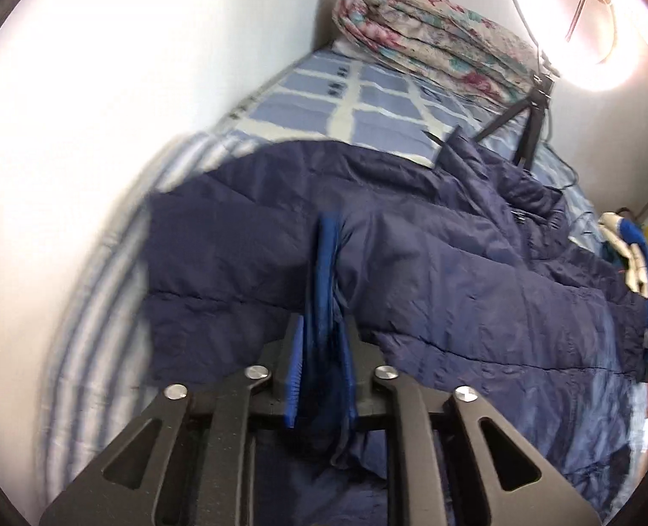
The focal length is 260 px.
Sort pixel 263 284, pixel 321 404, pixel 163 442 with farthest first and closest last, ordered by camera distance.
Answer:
pixel 263 284
pixel 321 404
pixel 163 442

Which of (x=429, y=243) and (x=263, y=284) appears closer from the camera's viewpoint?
(x=263, y=284)

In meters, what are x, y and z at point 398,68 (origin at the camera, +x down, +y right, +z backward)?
(-0.597, 0.235, -0.617)

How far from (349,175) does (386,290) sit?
105 millimetres

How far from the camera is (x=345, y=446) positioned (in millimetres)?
98

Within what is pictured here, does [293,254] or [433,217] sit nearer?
[293,254]

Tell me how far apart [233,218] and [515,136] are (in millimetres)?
852

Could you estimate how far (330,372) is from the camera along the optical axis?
11.0 cm

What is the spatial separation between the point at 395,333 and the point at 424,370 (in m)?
0.027

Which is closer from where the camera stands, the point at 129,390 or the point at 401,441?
the point at 401,441

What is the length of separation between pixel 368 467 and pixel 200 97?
36.8 centimetres

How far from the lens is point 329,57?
0.591 meters

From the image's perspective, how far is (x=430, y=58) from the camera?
56.8 centimetres

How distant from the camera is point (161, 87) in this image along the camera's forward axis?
0.167 meters

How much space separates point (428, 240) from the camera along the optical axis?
18.0cm

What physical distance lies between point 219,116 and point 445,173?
29.7cm

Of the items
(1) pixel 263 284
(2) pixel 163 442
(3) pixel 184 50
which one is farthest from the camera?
(3) pixel 184 50

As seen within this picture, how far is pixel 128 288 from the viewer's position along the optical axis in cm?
14.0

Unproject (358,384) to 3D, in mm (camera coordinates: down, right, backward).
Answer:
(37, 10, -73)

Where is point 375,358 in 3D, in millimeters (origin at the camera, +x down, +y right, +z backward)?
(34, 18, -86)

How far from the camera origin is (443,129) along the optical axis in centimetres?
39.3

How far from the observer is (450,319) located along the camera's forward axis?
0.148 meters

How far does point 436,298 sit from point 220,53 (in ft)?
1.165
